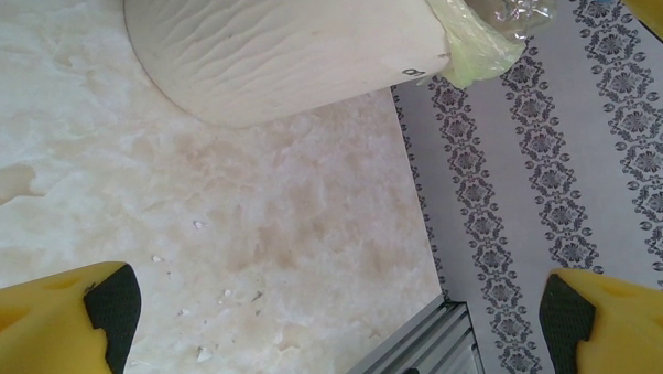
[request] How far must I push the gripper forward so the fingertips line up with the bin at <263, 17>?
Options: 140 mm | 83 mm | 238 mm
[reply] 238 mm
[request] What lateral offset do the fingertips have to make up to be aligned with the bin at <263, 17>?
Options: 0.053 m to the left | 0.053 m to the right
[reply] 0.053 m to the left
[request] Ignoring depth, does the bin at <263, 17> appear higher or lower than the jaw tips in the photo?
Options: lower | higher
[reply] higher
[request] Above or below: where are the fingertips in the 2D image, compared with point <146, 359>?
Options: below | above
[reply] above
